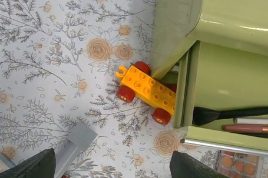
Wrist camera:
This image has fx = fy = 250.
1. am i left of the drawer @ 265,82
True or false?
true
2. How far do I shift left or right to line up with the toy car @ 145,91?
right by 46 millimeters
3. By how much should the gripper move forward to bring its tips level with the drawer @ 265,82?
184 millimeters
